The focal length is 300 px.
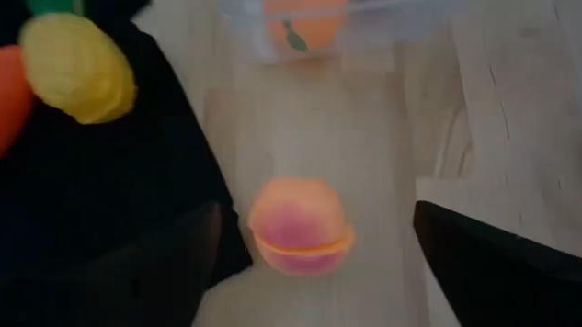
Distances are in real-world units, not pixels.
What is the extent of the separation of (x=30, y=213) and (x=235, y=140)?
0.12m

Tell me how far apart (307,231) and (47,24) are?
0.578 ft

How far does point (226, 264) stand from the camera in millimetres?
176

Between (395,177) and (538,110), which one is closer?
(395,177)

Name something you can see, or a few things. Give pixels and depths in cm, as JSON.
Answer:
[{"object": "pinkish-red ball", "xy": [301, 226], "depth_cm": 15.0}]

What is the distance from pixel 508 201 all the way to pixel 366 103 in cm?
12.1

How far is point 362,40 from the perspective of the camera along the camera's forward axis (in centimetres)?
22.8

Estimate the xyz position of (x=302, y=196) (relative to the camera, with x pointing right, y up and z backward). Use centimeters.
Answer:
(0.6, -1.7, -15.6)

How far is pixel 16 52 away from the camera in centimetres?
16.6

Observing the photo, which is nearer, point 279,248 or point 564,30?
point 279,248

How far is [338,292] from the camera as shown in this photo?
0.18 m

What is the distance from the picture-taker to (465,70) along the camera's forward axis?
0.756 ft

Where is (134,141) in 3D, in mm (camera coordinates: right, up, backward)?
(-97, 13, -184)

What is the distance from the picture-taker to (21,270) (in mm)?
159

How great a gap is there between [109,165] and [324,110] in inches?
5.56

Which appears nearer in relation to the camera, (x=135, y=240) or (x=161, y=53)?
(x=135, y=240)

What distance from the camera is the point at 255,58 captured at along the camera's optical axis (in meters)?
0.21

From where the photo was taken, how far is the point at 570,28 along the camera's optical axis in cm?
25.2
